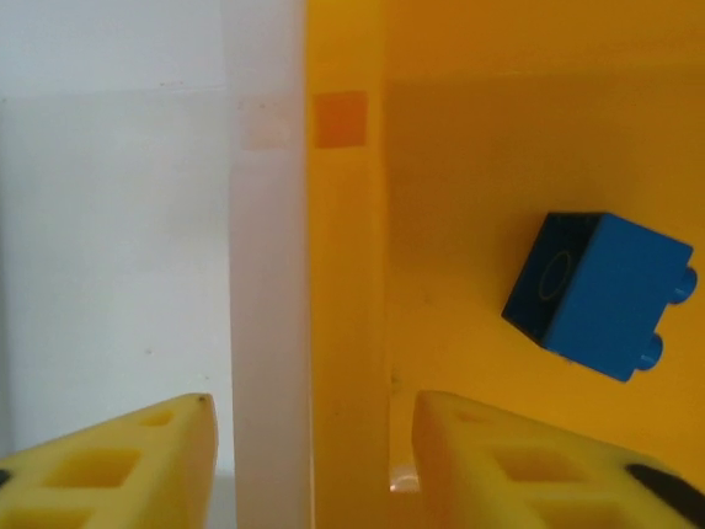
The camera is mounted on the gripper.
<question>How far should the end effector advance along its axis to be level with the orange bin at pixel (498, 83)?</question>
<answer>Roughly 64 millimeters.</answer>
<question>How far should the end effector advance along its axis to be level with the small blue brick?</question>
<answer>Roughly 17 millimeters.</answer>
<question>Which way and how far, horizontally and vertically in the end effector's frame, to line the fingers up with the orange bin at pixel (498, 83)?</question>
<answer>Right 49 millimeters, up 52 millimeters.</answer>
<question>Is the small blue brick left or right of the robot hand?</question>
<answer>Right.</answer>
